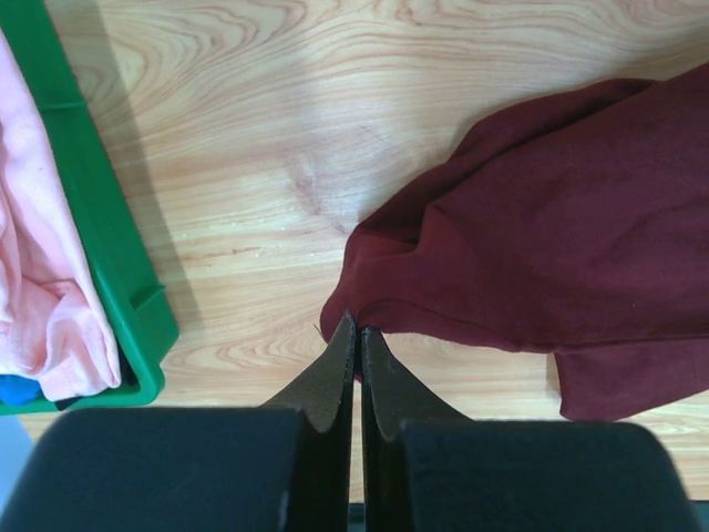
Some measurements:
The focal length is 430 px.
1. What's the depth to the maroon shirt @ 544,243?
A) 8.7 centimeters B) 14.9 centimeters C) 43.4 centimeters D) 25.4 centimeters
D) 25.4 centimeters
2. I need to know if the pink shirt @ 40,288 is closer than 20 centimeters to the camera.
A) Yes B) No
B) No
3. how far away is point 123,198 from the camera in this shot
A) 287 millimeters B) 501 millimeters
A) 287 millimeters
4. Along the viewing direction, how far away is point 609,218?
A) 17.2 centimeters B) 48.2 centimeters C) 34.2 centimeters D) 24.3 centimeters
D) 24.3 centimeters
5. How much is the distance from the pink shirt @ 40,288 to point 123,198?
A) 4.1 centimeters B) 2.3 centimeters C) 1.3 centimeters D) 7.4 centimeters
D) 7.4 centimeters
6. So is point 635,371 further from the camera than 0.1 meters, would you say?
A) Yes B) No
A) Yes
